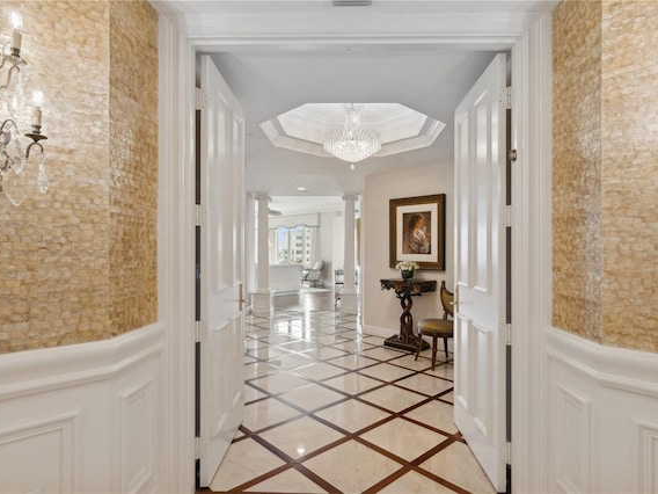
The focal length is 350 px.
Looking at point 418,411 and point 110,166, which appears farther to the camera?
point 418,411

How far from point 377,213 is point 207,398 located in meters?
4.12

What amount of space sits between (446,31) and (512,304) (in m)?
1.45

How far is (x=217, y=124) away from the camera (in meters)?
2.14

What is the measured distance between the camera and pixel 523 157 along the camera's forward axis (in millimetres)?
1762

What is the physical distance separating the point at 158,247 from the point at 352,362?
301 cm

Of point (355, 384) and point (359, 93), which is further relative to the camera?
point (355, 384)

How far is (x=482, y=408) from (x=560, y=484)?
55 cm

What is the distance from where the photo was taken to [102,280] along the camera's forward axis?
1.46 m

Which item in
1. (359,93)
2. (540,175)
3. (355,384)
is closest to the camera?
(540,175)

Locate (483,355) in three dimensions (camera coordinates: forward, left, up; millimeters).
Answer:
(2109, -939, -656)

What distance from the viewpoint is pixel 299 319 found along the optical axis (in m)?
6.94

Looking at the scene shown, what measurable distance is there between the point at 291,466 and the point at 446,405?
4.91 feet

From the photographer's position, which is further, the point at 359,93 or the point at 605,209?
the point at 359,93

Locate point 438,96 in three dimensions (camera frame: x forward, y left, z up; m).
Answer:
(2.70, -0.85, 1.15)

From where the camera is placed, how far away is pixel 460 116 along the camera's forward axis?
2527mm

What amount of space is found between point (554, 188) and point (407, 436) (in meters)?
1.91

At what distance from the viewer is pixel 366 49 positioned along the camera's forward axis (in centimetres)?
192

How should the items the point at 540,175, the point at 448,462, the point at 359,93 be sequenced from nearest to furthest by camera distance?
the point at 540,175 < the point at 448,462 < the point at 359,93

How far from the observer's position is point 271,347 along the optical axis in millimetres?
4934

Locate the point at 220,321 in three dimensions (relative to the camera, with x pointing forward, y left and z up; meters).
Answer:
(2.20, 0.66, -0.46)

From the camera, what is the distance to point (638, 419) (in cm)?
130

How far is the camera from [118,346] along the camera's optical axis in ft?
4.85
